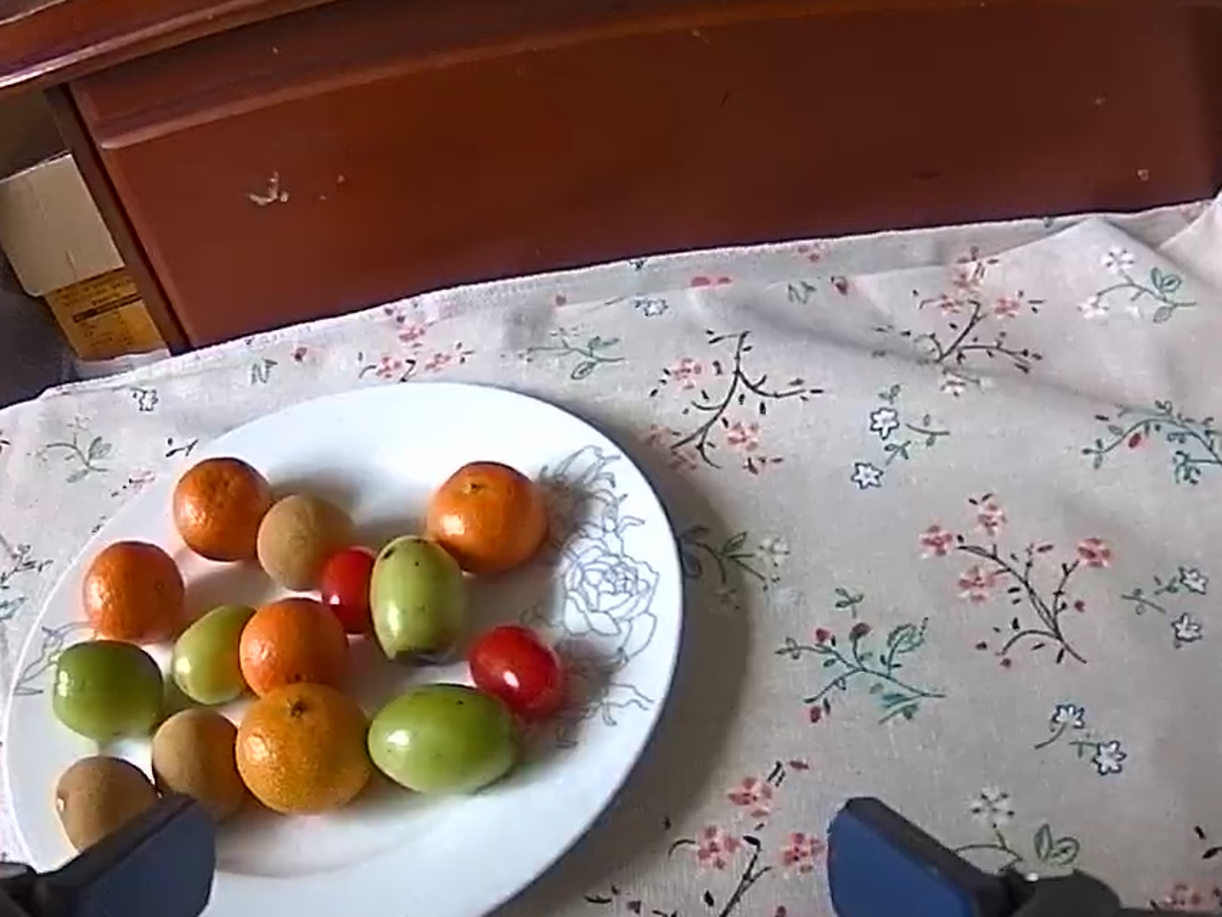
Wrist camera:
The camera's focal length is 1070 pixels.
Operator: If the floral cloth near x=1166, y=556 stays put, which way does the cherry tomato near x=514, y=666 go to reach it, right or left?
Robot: right
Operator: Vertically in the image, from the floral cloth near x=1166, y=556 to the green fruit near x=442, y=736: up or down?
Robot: down
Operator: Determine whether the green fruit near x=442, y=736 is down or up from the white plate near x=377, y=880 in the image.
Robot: up
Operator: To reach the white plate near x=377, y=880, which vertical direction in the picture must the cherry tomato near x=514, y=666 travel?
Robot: down
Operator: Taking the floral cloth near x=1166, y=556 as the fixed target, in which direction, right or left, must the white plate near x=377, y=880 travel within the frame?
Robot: right
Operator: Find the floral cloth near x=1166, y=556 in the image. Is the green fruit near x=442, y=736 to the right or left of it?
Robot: left
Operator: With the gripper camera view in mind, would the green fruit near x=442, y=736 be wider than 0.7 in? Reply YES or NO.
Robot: YES
